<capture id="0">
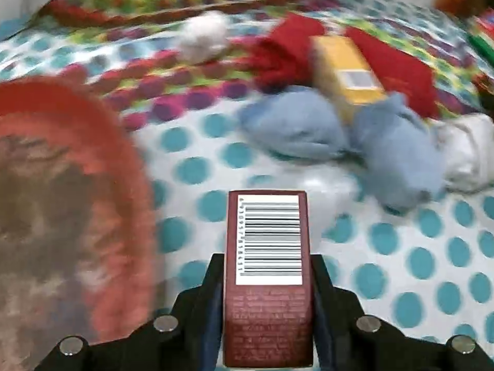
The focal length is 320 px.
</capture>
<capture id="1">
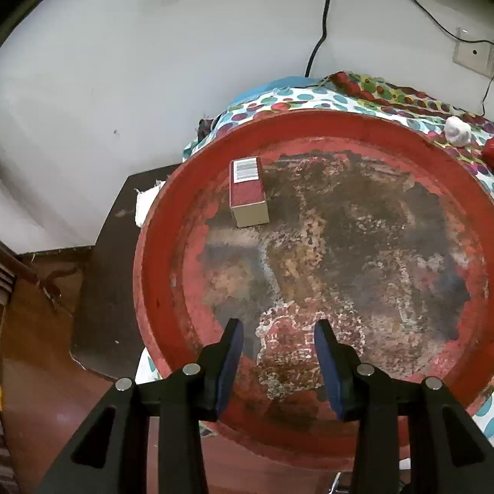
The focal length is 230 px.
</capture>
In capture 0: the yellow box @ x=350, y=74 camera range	225 mm
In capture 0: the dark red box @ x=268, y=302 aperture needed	29 mm
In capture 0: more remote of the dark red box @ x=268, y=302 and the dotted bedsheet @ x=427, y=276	the dotted bedsheet
